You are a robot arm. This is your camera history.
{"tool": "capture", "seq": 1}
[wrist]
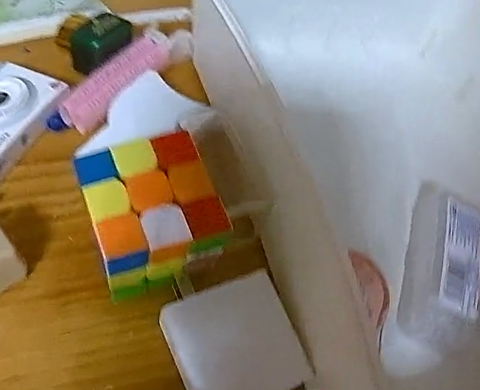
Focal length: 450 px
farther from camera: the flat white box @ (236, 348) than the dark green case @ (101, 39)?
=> nope
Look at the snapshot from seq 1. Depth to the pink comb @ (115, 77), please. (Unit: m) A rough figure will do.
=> roughly 0.27 meters
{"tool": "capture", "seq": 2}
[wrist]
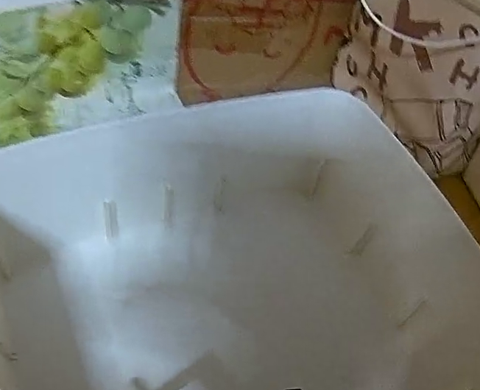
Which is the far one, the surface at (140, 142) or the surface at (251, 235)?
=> the surface at (251, 235)
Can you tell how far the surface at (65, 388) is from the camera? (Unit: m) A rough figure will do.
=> roughly 0.20 meters
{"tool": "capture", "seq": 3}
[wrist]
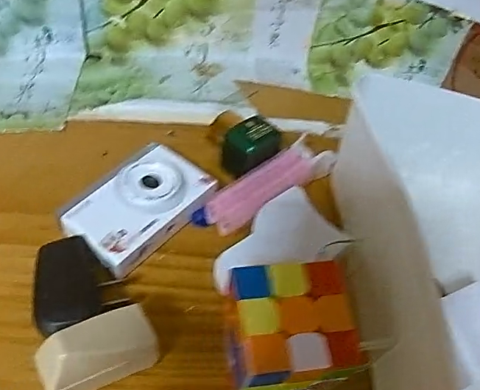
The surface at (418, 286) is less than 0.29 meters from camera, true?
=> yep
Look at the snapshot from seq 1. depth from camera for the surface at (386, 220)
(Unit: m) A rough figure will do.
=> roughly 0.28 meters
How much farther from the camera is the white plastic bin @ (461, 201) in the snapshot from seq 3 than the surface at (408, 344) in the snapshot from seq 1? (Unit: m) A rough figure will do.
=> 0.12 meters
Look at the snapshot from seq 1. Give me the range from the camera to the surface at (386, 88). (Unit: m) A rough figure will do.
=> roughly 0.35 meters
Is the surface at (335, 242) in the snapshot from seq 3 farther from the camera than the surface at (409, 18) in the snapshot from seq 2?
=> nope
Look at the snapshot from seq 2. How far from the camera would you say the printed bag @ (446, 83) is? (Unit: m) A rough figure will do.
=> roughly 0.31 meters
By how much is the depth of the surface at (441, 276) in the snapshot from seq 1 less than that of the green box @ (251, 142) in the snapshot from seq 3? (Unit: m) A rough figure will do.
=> 0.07 meters
